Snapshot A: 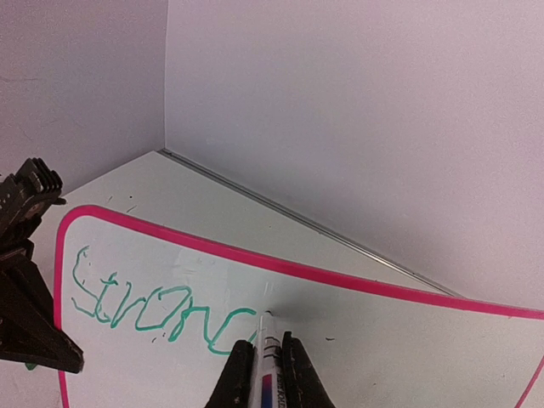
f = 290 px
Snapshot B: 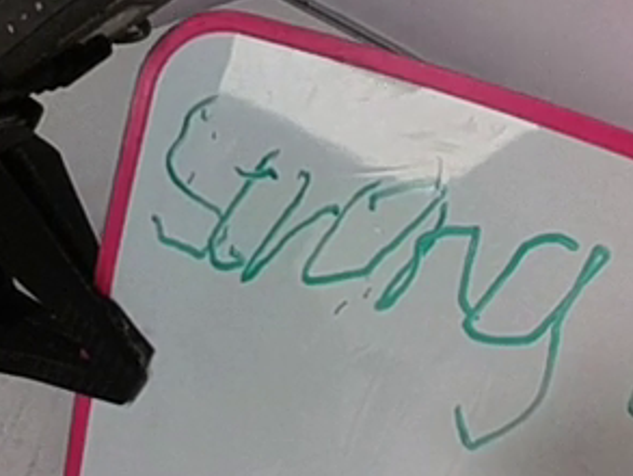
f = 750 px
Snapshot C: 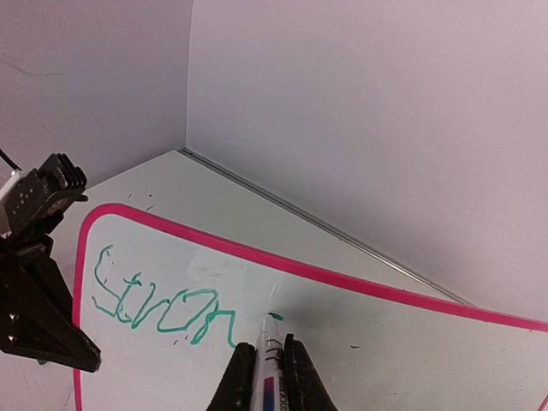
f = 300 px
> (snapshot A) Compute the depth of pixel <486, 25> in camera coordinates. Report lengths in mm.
278 mm
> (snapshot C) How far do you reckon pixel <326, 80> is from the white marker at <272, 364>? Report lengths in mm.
500 mm
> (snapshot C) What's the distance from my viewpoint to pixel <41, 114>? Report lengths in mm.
424 mm
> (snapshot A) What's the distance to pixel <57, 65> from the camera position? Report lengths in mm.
422 mm
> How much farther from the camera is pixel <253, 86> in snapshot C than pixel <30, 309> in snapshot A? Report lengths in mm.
446 mm
